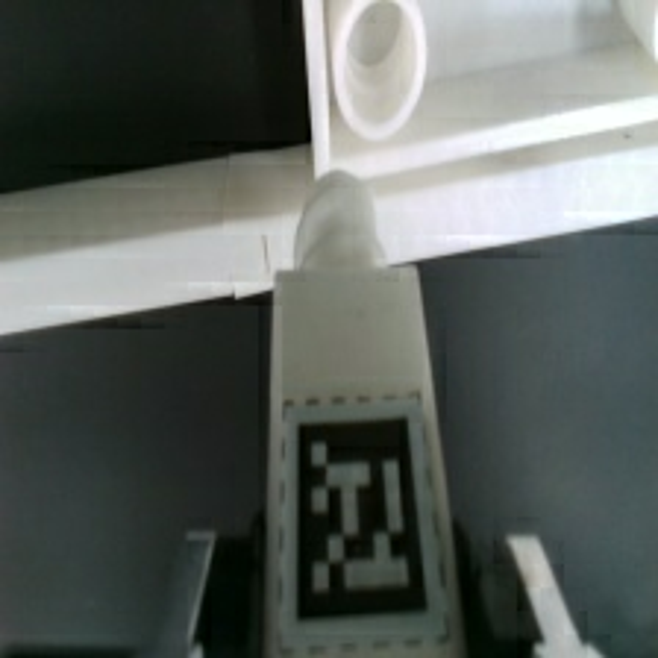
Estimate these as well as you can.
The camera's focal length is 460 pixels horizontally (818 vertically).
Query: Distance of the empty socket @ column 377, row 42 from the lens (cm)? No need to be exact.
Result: approx. 18cm
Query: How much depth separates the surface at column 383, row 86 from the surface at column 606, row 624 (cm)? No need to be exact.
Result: approx. 21cm
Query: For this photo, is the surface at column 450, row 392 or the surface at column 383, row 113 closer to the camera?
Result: the surface at column 383, row 113
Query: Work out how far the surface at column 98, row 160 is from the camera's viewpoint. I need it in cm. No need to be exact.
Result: approx. 20cm
